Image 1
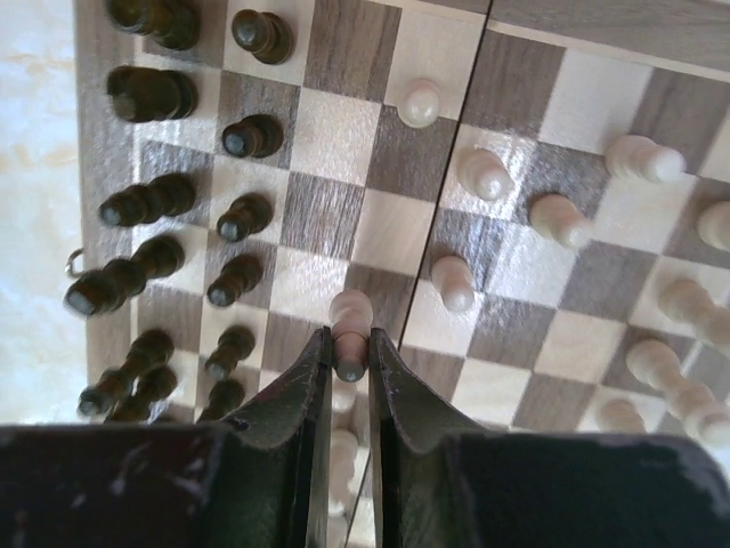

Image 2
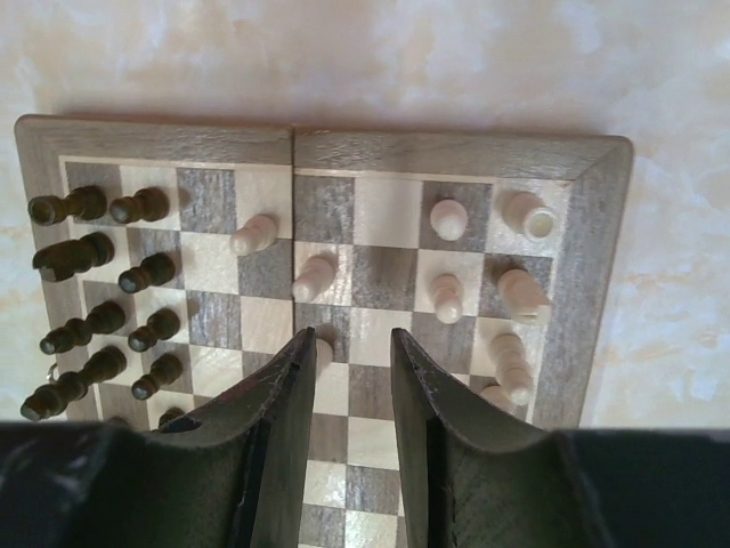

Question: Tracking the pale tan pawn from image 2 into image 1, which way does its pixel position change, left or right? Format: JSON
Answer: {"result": "right"}

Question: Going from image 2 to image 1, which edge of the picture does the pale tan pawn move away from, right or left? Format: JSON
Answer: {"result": "left"}

